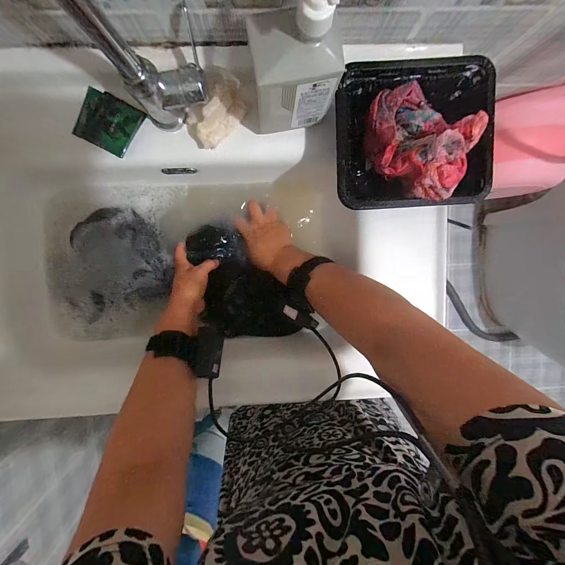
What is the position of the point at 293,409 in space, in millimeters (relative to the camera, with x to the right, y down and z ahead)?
(26, 304, 660)

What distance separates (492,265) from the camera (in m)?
1.180

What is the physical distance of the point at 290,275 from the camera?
40.3 cm

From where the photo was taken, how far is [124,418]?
308 mm

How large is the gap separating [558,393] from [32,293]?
1903 mm

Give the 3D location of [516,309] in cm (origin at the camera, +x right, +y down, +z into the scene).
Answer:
(95.1, 10.8, 112.4)

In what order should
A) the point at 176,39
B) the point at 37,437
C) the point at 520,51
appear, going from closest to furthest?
the point at 176,39 < the point at 520,51 < the point at 37,437

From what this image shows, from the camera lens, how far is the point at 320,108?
33.1 cm

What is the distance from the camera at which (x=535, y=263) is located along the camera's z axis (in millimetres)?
983

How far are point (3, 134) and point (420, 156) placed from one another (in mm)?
580

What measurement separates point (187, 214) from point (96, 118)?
174 millimetres

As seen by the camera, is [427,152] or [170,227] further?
[170,227]

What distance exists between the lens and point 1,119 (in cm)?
38.6

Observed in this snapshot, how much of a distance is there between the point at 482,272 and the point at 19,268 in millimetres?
1550

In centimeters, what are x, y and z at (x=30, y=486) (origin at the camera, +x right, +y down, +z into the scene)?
(-54.7, 44.0, 59.3)

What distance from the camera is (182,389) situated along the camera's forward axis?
1.140 feet

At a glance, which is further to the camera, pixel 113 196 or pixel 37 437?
pixel 37 437

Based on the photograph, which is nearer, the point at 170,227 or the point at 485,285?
the point at 170,227

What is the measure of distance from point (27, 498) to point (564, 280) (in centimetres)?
155.0

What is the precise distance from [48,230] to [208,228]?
26.3 centimetres

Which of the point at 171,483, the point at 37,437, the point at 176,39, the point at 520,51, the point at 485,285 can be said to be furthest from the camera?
the point at 485,285

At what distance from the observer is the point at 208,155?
0.443 meters

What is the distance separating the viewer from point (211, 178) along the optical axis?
46.0cm
